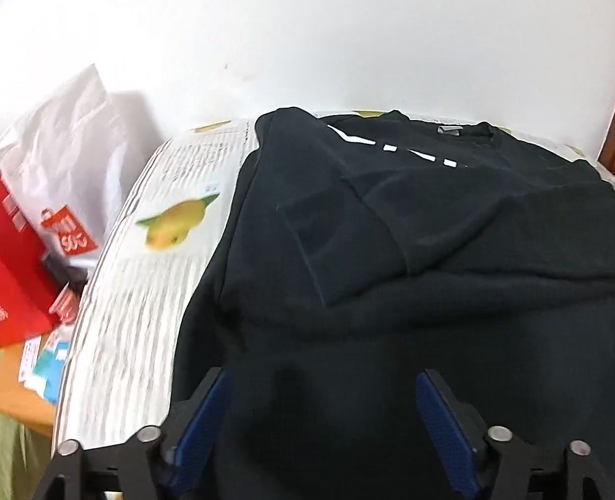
> depth check: the surface at column 319, row 336 beyond the white wall located at column 328, row 37?
no
> What depth does the camera see the surface at column 302, row 68 at? Use cm. Answer in a sentence.
From the viewpoint of this photo, the surface at column 302, row 68 is 40.3 cm away.
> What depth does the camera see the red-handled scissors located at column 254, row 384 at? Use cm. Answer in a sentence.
I can't tell, because I don't see any red-handled scissors.
> Give a pixel on the black T-shirt, and its distance along the optical axis in cm.
column 427, row 256, 19.6 cm
> How far away from the viewer does the surface at column 461, row 194 sit? Use cm. Answer in a sentence.
In this image, the depth of the surface at column 461, row 194 is roughly 23.7 cm.
> Could you work out the distance between the surface at column 378, row 218 and the fruit-print cloth located at column 140, row 256? Use cm. Answer in a sentence.
The direct distance between the surface at column 378, row 218 and the fruit-print cloth located at column 140, row 256 works out to 19.7 cm.
